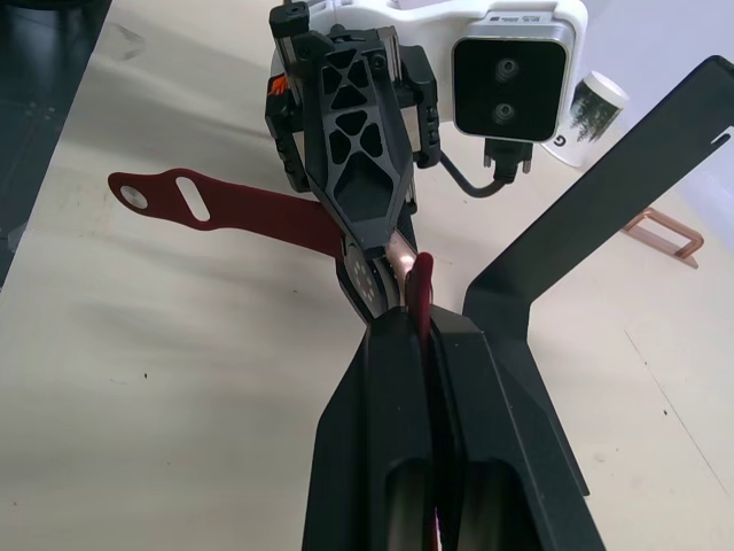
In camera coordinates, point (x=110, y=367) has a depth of 171 millimetres.
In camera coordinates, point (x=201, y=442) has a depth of 169 millimetres.
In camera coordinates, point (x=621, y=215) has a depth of 242 millimetres.
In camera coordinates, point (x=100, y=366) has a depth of 169 millimetres.
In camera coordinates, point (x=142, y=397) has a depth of 169 millimetres.
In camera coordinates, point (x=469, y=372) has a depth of 68 millimetres.
